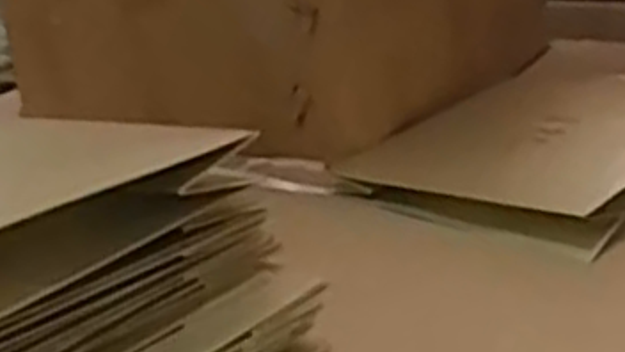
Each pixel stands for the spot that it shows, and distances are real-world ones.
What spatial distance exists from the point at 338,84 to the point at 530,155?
230 mm

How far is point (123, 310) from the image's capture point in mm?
515

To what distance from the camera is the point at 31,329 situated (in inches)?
18.35

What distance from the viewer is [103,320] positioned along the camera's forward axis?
50.6 cm

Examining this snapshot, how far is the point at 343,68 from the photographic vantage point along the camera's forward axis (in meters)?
1.130

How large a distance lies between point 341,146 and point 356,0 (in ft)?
0.528

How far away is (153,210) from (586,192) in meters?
0.505

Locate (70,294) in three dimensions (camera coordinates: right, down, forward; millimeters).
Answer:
(-102, 49, 480)

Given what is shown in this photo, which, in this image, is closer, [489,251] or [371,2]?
[489,251]

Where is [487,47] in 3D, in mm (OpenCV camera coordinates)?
(204, -150, 1300)

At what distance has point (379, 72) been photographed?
45.82 inches

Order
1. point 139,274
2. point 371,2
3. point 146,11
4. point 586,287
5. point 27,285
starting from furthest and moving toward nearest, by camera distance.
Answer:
point 146,11 > point 371,2 > point 586,287 > point 139,274 > point 27,285

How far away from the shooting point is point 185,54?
4.196 ft

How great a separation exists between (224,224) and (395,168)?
51.2 centimetres

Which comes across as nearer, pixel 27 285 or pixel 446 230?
pixel 27 285

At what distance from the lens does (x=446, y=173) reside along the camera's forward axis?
997 mm

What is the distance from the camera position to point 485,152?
3.379ft

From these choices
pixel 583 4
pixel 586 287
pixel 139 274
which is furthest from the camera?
pixel 583 4

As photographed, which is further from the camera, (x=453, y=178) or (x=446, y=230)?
(x=453, y=178)

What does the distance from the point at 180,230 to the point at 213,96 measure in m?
0.754

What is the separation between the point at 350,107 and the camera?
1158 millimetres

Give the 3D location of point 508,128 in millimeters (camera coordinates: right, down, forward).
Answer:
(190, -46, 1083)

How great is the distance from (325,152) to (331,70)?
0.300ft
